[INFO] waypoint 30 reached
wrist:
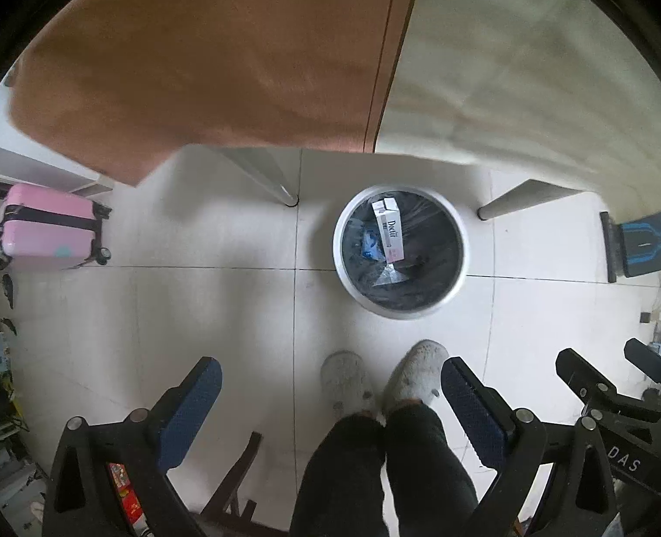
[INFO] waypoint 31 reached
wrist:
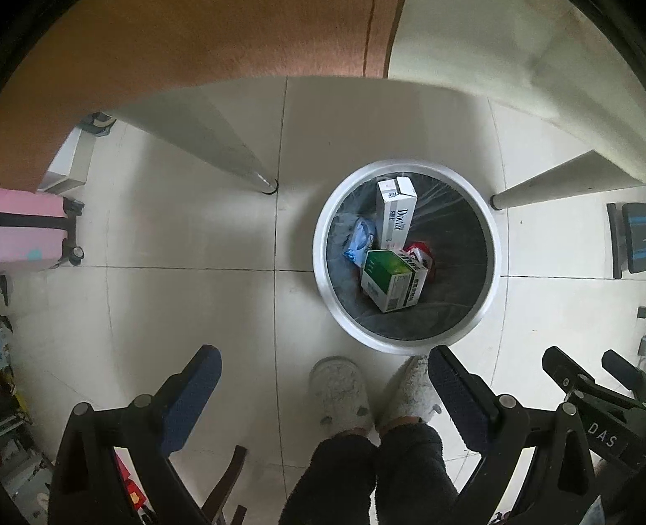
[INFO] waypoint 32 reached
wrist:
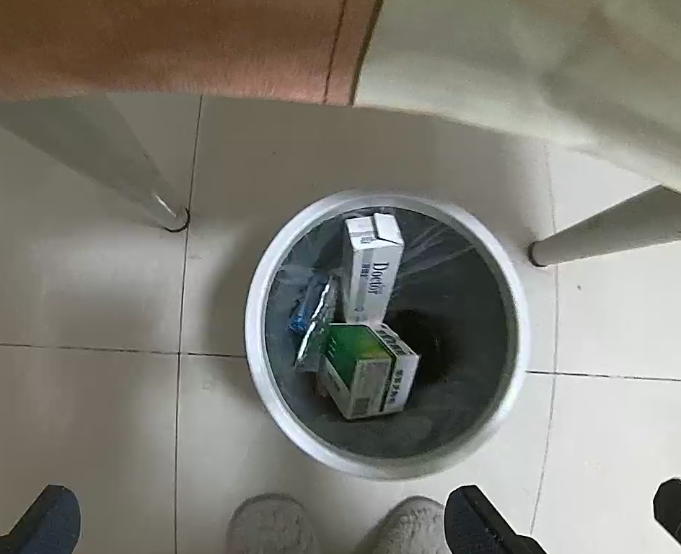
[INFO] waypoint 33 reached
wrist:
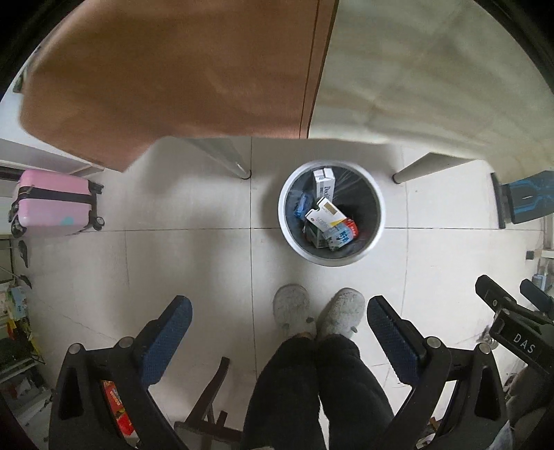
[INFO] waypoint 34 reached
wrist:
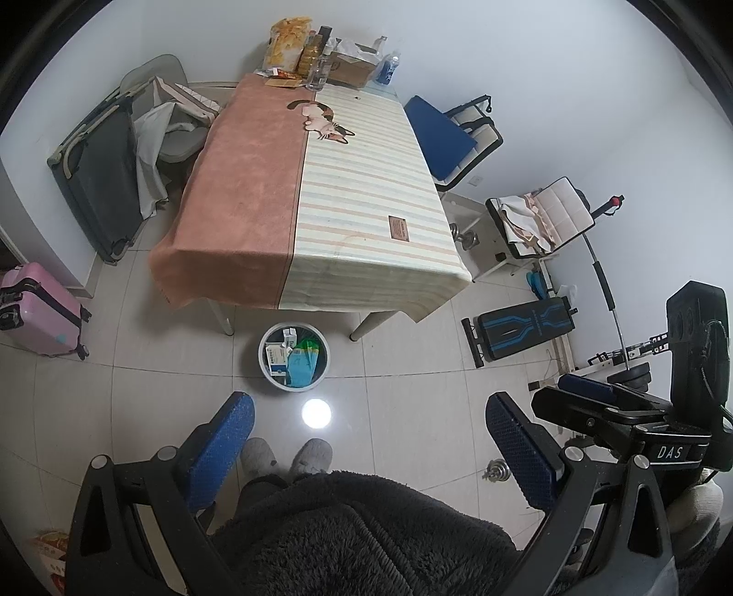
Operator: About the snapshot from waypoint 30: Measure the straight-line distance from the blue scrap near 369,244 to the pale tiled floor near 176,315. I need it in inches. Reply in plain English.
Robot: A straight line from the blue scrap near 369,244 to the pale tiled floor near 176,315 would be 24.5 inches long.
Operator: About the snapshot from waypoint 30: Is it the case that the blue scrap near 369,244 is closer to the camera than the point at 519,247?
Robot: Yes.
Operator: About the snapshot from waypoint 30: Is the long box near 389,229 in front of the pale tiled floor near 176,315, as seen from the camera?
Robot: Yes.
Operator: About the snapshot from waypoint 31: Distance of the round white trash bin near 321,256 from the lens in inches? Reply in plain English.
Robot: The round white trash bin near 321,256 appears at a camera distance of 12.6 inches.
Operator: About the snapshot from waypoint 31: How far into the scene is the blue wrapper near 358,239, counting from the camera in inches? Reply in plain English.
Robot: As far as I can tell, the blue wrapper near 358,239 is 17.7 inches from the camera.
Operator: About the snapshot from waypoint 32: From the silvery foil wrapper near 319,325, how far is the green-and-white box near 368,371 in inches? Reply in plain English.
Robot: The straight-line distance between the silvery foil wrapper near 319,325 and the green-and-white box near 368,371 is 3.2 inches.
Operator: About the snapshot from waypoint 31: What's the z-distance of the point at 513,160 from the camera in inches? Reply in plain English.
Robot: Looking through the camera, the point at 513,160 is about 21.3 inches away.
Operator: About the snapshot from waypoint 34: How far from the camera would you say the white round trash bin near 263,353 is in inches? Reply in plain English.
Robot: Measured from the camera, the white round trash bin near 263,353 is 35.5 inches away.
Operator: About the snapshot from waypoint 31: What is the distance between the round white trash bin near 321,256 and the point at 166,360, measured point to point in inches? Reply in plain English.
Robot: The direct distance between the round white trash bin near 321,256 and the point at 166,360 works out to 23.8 inches.
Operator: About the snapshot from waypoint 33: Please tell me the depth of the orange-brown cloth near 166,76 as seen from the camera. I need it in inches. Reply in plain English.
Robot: From where the picture was taken, the orange-brown cloth near 166,76 is about 4.9 inches away.
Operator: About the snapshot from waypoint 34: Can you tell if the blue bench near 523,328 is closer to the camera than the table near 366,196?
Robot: No.
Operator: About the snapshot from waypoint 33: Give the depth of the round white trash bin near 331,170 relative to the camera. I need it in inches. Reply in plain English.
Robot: The round white trash bin near 331,170 has a depth from the camera of 19.2 inches.
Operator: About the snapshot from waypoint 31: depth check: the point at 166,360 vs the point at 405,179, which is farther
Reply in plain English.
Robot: Out of the point at 166,360 and the point at 405,179, the one further from the camera is the point at 166,360.
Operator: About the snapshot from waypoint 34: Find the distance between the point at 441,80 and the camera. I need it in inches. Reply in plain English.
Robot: The range from the camera to the point at 441,80 is 43.4 inches.
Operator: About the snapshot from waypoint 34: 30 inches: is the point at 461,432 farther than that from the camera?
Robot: Yes.
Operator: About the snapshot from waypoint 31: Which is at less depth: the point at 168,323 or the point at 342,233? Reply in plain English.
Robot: Between the point at 342,233 and the point at 168,323, the nearer to the camera turns out to be the point at 342,233.
